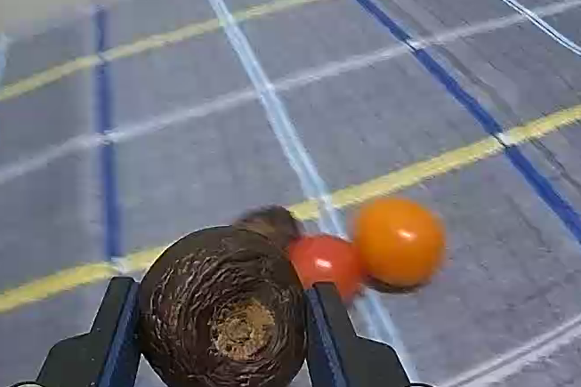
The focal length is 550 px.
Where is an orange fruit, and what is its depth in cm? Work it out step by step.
Pixel: (398, 233)
Endpoints: (399, 197), (399, 287)
Size in pixels = 287 − 197 = 90 px
Real size ≈ 3.6 cm
Depth = focal length × real size ÷ size in pixels = 550 × 3.6 ÷ 90 = 22.0 cm
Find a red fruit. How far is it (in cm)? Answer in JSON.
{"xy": [318, 257], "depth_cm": 20.4}
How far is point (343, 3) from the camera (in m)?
0.41
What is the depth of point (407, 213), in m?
0.21
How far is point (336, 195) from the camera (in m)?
0.26
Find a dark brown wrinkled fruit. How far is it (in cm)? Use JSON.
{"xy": [220, 302], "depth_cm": 10.6}
